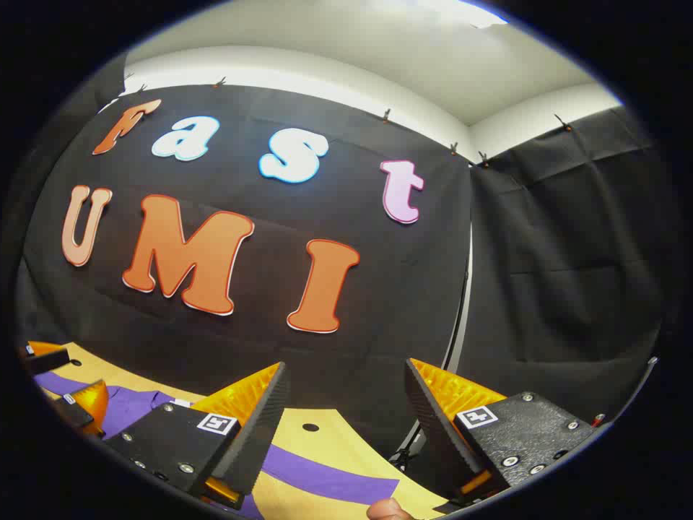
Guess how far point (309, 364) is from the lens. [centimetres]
about 65.0 cm
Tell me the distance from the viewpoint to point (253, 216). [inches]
about 22.1 in
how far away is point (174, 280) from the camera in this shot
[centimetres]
about 47.9 cm
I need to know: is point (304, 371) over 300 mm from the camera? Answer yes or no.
yes
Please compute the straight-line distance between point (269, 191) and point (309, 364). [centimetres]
about 59.5 cm
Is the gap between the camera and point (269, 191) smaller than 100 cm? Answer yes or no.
yes
